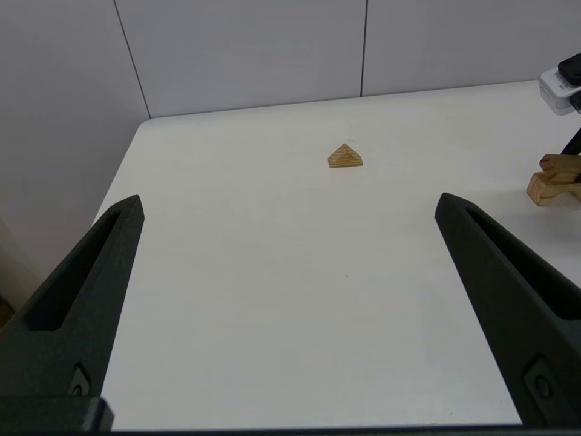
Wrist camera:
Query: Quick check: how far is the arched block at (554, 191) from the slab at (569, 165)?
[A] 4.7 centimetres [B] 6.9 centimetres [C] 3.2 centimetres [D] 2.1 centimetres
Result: [C]
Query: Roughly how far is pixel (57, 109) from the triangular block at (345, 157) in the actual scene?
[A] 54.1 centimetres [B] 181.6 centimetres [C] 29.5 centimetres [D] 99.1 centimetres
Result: [A]
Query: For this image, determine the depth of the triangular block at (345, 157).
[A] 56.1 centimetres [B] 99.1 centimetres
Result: [A]
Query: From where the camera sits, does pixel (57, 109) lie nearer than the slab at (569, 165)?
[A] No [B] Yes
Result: [A]
